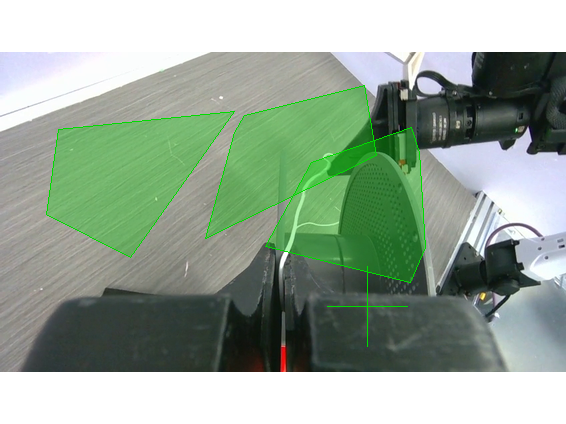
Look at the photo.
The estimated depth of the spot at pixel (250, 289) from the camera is 8 centimetres.
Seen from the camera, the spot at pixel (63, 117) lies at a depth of 46 centimetres.
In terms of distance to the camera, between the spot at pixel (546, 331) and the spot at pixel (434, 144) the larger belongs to the spot at pixel (546, 331).
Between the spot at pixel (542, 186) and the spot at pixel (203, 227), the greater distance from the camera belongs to the spot at pixel (542, 186).
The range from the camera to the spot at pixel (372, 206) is 19 centimetres.
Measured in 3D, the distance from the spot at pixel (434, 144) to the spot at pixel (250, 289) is 30 centimetres.
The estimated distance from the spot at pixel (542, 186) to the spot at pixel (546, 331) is 35 centimetres.
